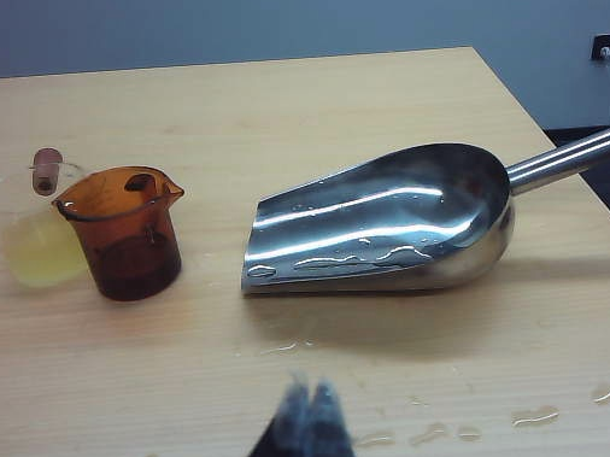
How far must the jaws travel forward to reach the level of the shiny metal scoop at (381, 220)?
Roughly 230 mm.
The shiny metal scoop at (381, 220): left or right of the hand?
Right, as far as I can tell.
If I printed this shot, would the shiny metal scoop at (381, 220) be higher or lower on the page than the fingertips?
The shiny metal scoop at (381, 220) is higher in the shot.
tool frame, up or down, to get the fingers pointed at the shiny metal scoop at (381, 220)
Move the gripper down.
